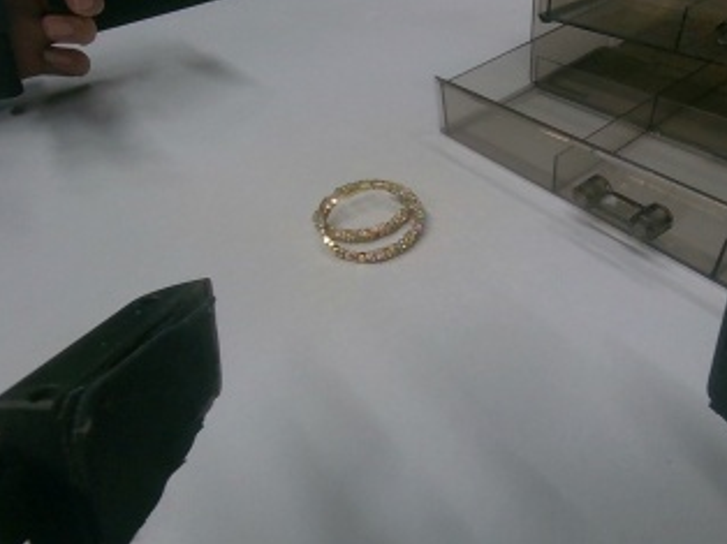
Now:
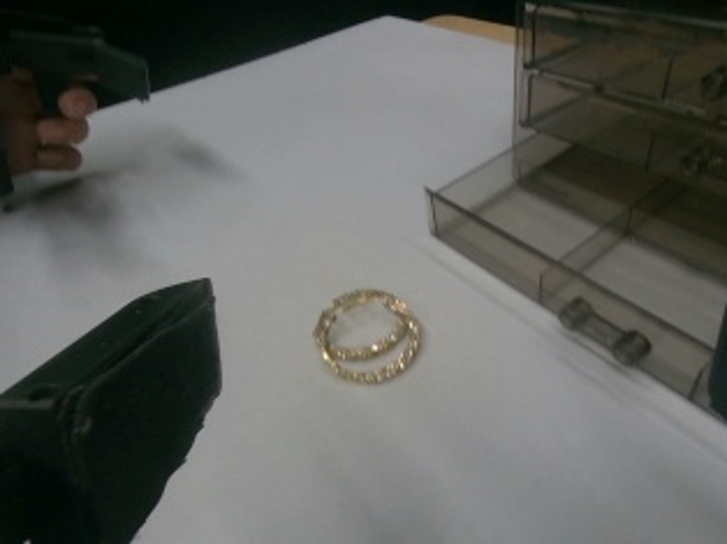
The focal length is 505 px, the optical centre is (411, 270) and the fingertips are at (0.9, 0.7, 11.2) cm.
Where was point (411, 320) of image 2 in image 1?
[415, 206]
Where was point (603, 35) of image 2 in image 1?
out of view
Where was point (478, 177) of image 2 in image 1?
[494, 67]
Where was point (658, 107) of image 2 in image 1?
out of view
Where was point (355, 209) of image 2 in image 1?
[363, 110]
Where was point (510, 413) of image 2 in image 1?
[516, 289]
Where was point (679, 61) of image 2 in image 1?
out of view
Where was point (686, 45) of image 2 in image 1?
out of view
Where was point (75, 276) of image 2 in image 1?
[80, 172]
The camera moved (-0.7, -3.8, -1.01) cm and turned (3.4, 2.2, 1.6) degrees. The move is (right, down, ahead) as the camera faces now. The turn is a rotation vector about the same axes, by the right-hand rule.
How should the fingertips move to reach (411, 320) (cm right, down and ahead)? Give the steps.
Match in image 1: (415, 206)
Lens distortion: small
With the camera's turn undone = (415, 206) rotated by (-3.4, -2.2, -1.6) degrees = (394, 236)
Disparity in y = 236 - 320 = -84 px
Pixels from centre = 236 - 270 = -34 px
Depth = (focal length · move down - pixels from centre · move ahead) / disparity = (505 · (-3.8) - (-34) · (-1.01)) / (-84) = (-1919 - 34.34) / (-84) = -1953.34 / (-84) = 23.3 cm
Right of the camera = (x - centre x) · depth / focal length = (411 - 411) · 23.3 / 505 = 0.0 cm
Down from the camera = (y - centre y) · depth / focal length = (320 - 270) · 23.3 / 505 = 2.3 cm
From the fingertips = (right, down, depth) - fingertips = (0.0, 2.3, 23.3) - (0.9, 0.7, 11.2) = (-0.9, 1.6, 12.1) cm
If I closed now, would that point be between the fingertips? no
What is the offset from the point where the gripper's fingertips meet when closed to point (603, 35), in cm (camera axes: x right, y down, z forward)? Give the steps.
Match in image 1: out of view, so can't triangulate
Estimated depth ≈ 22.4 cm
Right of the camera = (x - centre x) · depth / focal length = (603 - 411) · 22.4 / 505 = 8.5 cm
Down from the camera = (y - centre y) · depth / focal length = (35 - 270) · 22.4 / 505 = -10.4 cm
From the fingertips = (right, down, depth) - fingertips = (8.5, -10.4, 22.4) - (0.9, 0.7, 11.2) = (7.6, -11.1, 11.2) cm
If I closed now, would that point be between the fingertips? no
